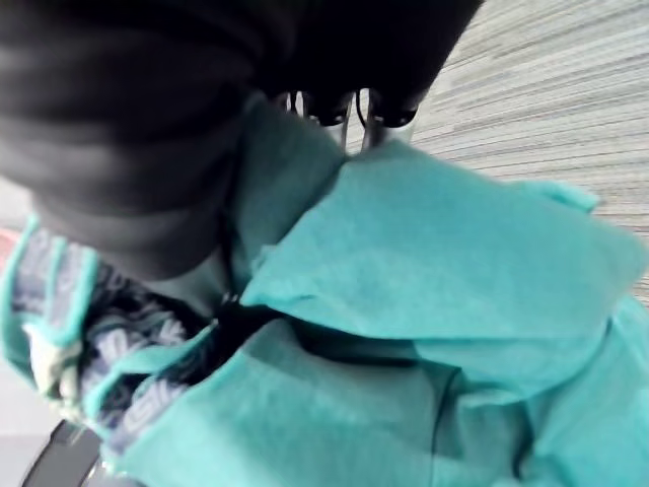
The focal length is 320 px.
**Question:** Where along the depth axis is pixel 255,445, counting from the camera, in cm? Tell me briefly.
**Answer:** The depth at pixel 255,445 is 7 centimeters.

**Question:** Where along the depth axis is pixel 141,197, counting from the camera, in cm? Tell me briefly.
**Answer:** The depth at pixel 141,197 is 6 centimeters.

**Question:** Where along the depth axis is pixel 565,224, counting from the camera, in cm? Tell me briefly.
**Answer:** The depth at pixel 565,224 is 8 centimeters.

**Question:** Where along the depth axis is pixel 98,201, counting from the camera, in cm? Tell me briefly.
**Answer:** The depth at pixel 98,201 is 6 centimeters.

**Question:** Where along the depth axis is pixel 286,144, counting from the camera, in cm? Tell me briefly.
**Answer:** The depth at pixel 286,144 is 8 centimeters.

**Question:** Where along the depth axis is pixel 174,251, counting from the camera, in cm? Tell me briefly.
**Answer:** The depth at pixel 174,251 is 7 centimeters.

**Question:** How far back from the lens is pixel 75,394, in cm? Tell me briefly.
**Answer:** Along the camera's viewing axis, pixel 75,394 is 9 centimeters out.

